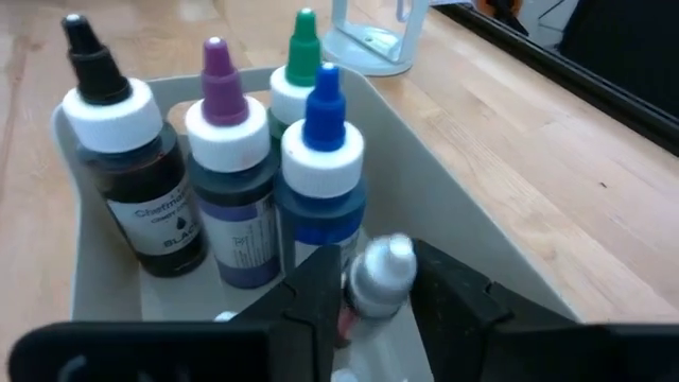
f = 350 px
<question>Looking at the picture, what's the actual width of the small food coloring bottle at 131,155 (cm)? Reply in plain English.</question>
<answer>Somewhere near 3.1 centimeters.</answer>
